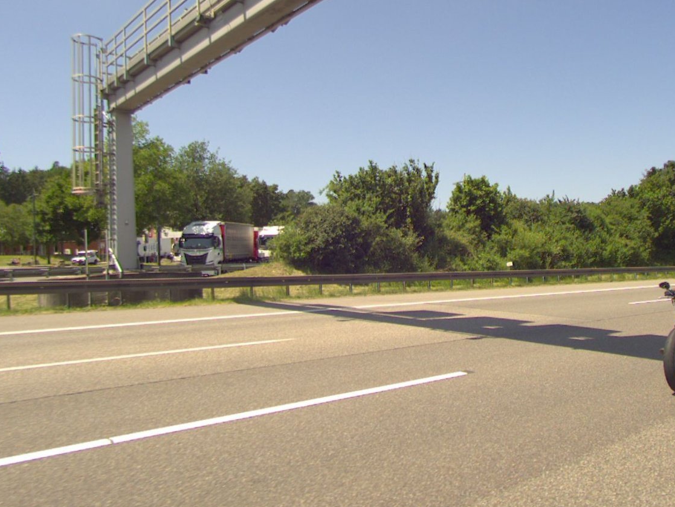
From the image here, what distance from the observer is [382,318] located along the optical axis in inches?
525

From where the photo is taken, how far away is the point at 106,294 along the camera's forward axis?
16.9m

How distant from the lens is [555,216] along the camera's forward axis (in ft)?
137

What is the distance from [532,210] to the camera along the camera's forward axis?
134 ft

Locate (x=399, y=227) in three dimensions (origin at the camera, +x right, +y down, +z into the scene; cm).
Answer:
(339, -135, 3241)

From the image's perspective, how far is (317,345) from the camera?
944 cm

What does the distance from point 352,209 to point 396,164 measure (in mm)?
4761

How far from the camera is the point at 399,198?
33245mm

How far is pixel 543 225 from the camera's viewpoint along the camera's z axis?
130ft

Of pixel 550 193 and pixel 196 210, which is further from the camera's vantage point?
pixel 196 210

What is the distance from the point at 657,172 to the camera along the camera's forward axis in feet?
175

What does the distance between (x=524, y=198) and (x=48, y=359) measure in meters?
37.2

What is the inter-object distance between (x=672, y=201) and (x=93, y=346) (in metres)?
60.7

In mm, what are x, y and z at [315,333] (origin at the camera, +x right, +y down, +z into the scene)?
(-386, 1392, 10995)

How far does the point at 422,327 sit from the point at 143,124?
120ft

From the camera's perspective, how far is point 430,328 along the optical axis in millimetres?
11426

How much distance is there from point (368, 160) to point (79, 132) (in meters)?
16.7

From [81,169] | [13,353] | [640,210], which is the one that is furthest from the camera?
[640,210]

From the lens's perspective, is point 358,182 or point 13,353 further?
point 358,182

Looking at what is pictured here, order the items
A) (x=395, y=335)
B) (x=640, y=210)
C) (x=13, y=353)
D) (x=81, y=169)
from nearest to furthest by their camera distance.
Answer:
(x=13, y=353) < (x=395, y=335) < (x=81, y=169) < (x=640, y=210)

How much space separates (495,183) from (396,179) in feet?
28.8

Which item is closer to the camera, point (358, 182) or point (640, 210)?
point (358, 182)

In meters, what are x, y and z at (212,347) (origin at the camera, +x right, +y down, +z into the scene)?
(-1.91, 1.39, 9.33)
